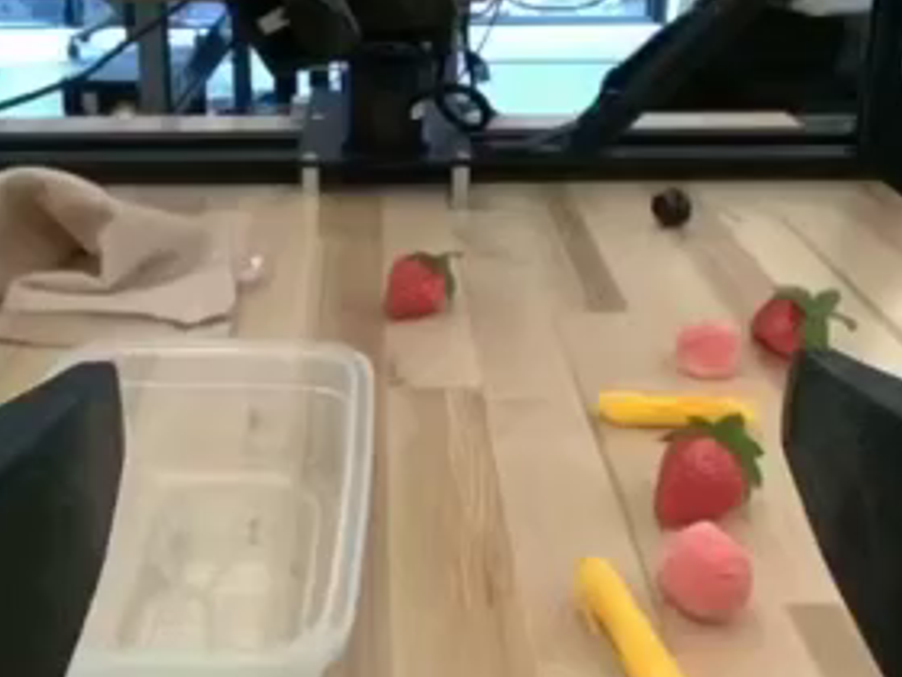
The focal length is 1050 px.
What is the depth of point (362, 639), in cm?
33.4
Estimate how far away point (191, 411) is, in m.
0.449
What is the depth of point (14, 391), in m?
0.486
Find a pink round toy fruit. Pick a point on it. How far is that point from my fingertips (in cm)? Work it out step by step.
Where the fingertips would meet: pixel (448, 403), depth ≈ 11.0 cm
Pink round toy fruit: pixel (703, 578), depth ≈ 33.5 cm
Ahead = object depth - fingertip depth = 33.5 - 11.0 = 22.5 cm
Right of the fingertips ≈ 10.3 cm
Down from the fingertips ≈ 9.6 cm
Straight-line distance = √(ahead² + right² + down²) = √(22.5² + 10.3² + 9.6²) = 26.5 cm
